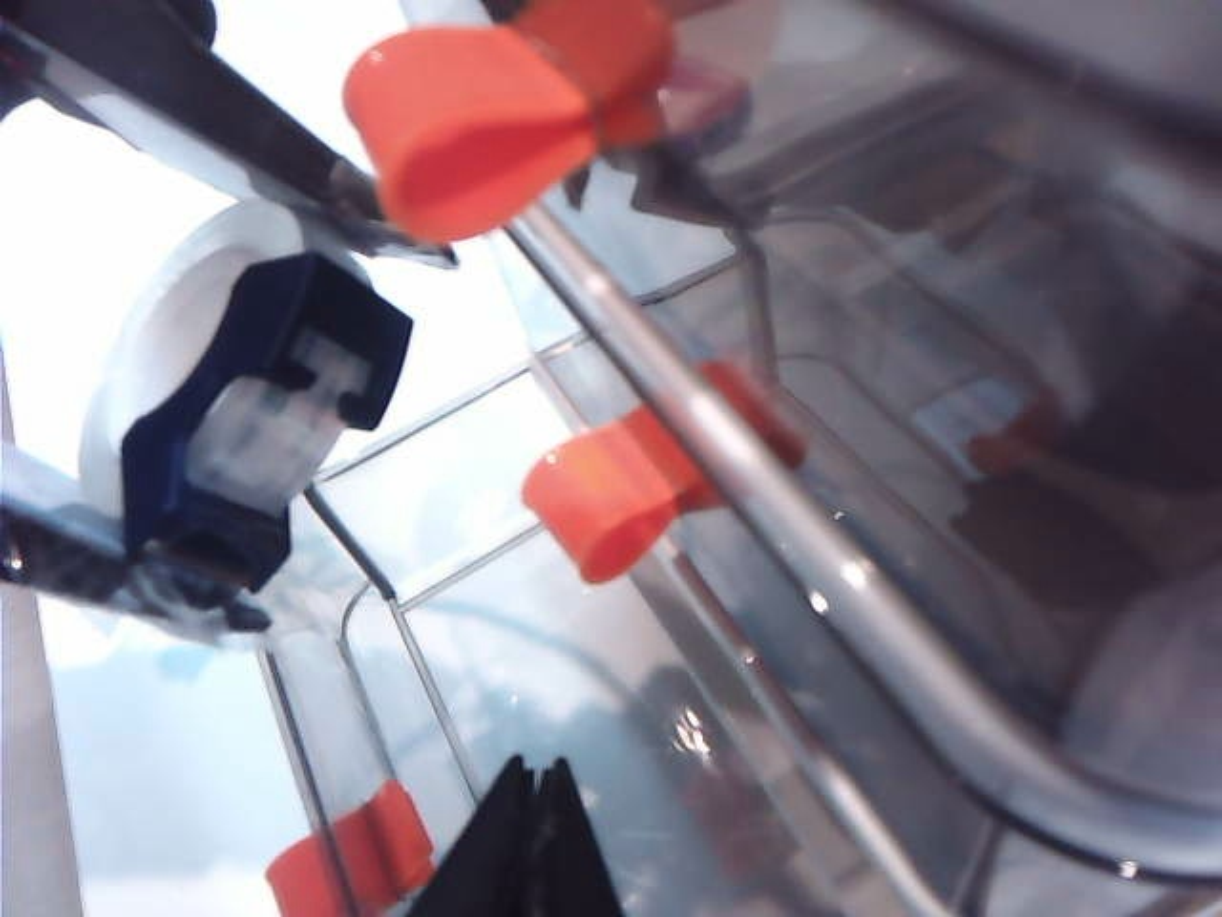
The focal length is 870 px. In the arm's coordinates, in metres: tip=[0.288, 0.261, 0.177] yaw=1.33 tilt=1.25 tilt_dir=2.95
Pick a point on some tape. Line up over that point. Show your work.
Tape: pixel (168, 352)
Spot straight below the gripper: below the image
Error right in the image ~ -0.044 m
Error up in the image ~ 0.045 m
Image right, in the arm's axes = (cos(yaw), sin(yaw)) = (cos(1.33), sin(1.33)) = (0.238, 0.971)
Image up, in the arm's axes = (-sin(yaw), cos(yaw)) = (-0.971, 0.238)
Move = error right * image right + error up * image up = -0.044 * (0.238, 0.971) + 0.045 * (-0.971, 0.238) = (-0.054, -0.032) m
Goal = tip + move = (0.288, 0.261) + (-0.054, -0.032) = (0.234, 0.229) m
Distance to move = sqrt((-0.054)**2 + (-0.032)**2) = 0.063 m
Already lined up (within 0.02 m)? 0.063 >= 0.02, so no
